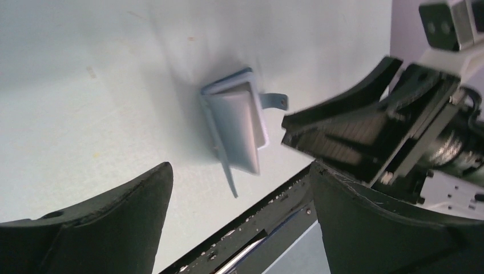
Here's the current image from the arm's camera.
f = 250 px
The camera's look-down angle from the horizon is 49 deg.
